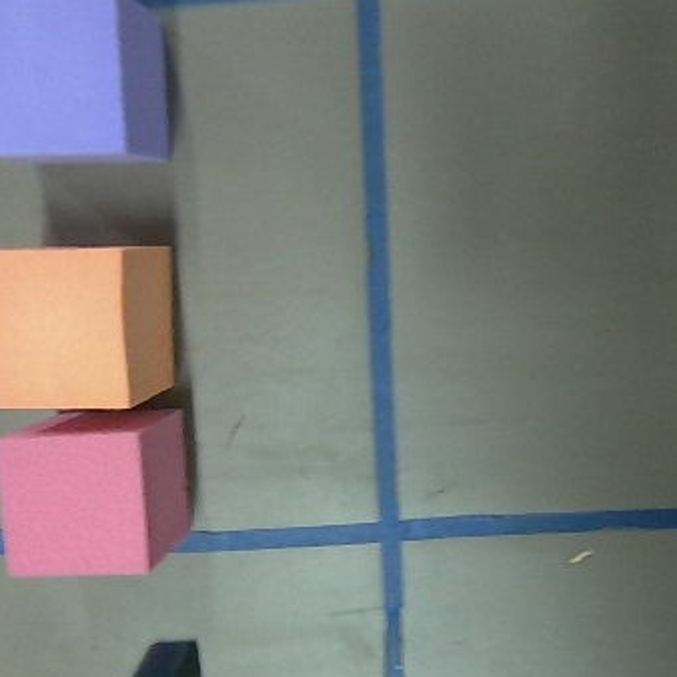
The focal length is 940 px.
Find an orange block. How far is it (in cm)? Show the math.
Location: (75, 319)
Opposite edges: (73, 250), (77, 408)
Size in pixels = sqrt((77 - 73)^2 + (408 - 250)^2) = 158 px
Actual size: about 6.2 cm
Distance from the camera = focal length * actual size / size in pixels = 940 * 6.2 / 158 = 36.9 cm
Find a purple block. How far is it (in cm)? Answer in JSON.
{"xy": [63, 67], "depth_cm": 34.1}
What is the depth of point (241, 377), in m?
0.42
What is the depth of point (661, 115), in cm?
39.1
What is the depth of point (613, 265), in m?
0.41
